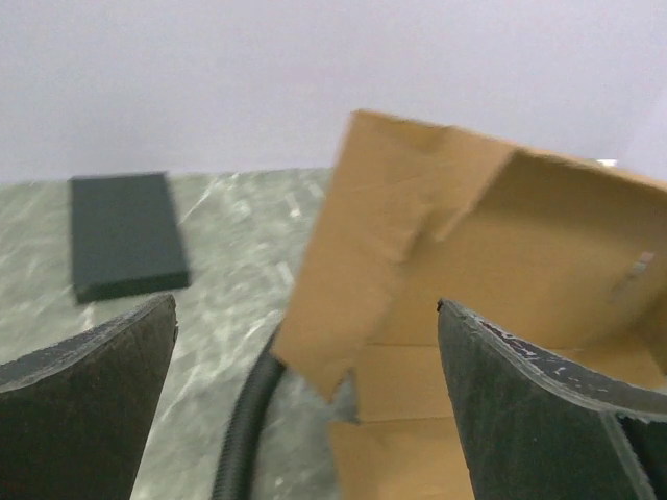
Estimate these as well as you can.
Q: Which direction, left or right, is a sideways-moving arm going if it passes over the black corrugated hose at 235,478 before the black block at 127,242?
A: left
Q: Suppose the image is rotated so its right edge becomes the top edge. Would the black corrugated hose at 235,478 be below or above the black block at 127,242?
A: above
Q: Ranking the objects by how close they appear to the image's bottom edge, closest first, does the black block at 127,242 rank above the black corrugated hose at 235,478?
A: no
